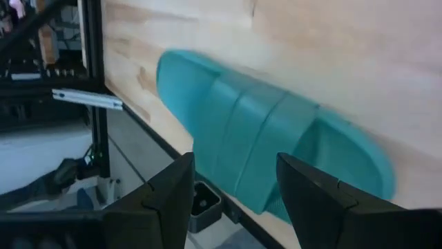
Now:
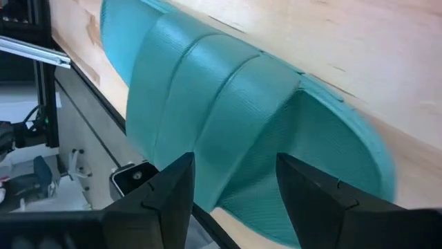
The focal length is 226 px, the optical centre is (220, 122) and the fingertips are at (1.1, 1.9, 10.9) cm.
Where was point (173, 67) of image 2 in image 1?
[228, 115]
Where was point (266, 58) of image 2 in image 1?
[291, 98]
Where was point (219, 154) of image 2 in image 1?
[265, 168]
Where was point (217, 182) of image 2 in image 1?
[263, 190]
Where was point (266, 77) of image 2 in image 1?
[293, 112]
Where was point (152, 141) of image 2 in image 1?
[213, 163]
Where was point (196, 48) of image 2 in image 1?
[243, 100]
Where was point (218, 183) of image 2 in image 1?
[265, 191]
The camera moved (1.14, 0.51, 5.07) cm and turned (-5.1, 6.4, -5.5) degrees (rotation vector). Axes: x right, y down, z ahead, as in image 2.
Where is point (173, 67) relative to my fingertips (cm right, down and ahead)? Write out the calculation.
Same point in image 1: (228, 115)
Lens distortion: small
Corrected for the turn = (228, 115) rotated by (5.1, -6.4, 5.5) degrees = (204, 94)
Parallax in x = 204 − 173 = 31 px
Pixels from centre = 204 − 220 = -16 px
Depth = (focal length × move right − pixels from centre × move ahead) / parallax = (226 × 1.14 − (-16) × 5.07) / 31 = (257.64 − (-81.12)) / 31 = 338.76 / 31 = 10.9 cm
Right of the camera = (x − centre x) × depth / focal length = (173 − 220) × 10.9 / 226 = -2.3 cm
Down from the camera = (y − centre y) × depth / focal length = (67 − 122) × 10.9 / 226 = -2.7 cm
From the fingertips = (right, down, depth) − fingertips = (-2.3, -2.7, 10.9) − (1.1, 1.9, 10.9) = (-3.4, -4.6, 0.0) cm
Would the fingertips close on that exact spot? no
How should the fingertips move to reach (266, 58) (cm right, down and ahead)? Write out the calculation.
Same point in image 1: (291, 98)
Lens distortion: small
Corrected for the turn = (291, 98) rotated by (5.1, -6.4, 5.5) degrees = (268, 84)
Parallax in y = 84 − 58 = 26 px
Pixels from centre = 84 − 122 = -38 px
Depth = (focal length × move down − pixels from centre × move ahead) / parallax = (226 × 0.51 − (-38) × 5.07) / 26 = (115.26 − (-192.66)) / 26 = 307.92 / 26 = 11.8 cm
Right of the camera = (x − centre x) × depth / focal length = (266 − 220) × 11.8 / 226 = 2.4 cm
Down from the camera = (y − centre y) × depth / focal length = (58 − 122) × 11.8 / 226 = -3.3 cm
From the fingertips = (right, down, depth) − fingertips = (2.4, -3.3, 11.8) − (1.1, 1.9, 10.9) = (1.3, -5.2, 0.9) cm
Would the fingertips close on that exact spot? no
